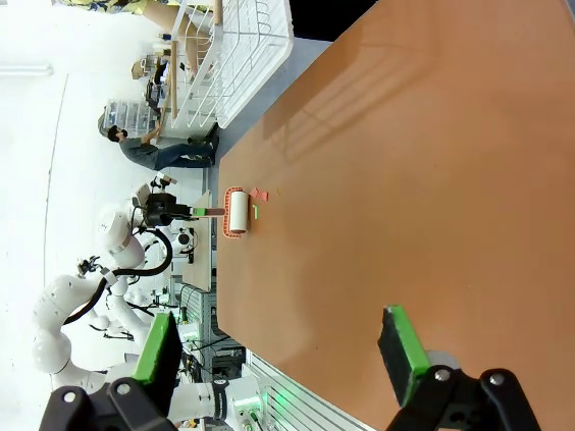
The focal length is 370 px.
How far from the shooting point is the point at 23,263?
9.756 ft

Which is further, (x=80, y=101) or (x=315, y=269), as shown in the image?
(x=80, y=101)

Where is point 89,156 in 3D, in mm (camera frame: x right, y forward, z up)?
(-2021, 3369, 617)

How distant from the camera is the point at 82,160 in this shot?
3.33 meters

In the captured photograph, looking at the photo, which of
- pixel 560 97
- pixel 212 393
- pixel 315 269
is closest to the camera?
pixel 560 97

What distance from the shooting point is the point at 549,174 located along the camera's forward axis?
0.26 meters

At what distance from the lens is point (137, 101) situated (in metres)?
3.64

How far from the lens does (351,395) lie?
0.50 m

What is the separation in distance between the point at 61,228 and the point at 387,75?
3.59 meters

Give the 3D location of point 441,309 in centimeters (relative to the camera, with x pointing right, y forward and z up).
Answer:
(16.7, 36.5, -10.0)

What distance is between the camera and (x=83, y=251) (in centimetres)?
323.1

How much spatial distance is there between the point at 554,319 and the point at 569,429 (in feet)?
0.32

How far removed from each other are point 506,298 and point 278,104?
74.7 centimetres

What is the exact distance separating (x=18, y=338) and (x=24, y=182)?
157.3cm

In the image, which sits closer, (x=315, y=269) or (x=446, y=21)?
(x=446, y=21)

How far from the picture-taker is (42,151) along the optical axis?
3179 millimetres

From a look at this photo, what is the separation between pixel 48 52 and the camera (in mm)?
3066

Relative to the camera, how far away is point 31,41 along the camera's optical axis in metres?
2.86

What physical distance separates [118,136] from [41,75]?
1268 mm

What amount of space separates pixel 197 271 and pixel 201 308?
285mm

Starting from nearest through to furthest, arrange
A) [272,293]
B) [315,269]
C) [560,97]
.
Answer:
[560,97]
[315,269]
[272,293]

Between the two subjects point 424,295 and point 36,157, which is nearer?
point 424,295

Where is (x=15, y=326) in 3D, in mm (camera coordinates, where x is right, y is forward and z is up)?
(-2699, 2838, -1079)
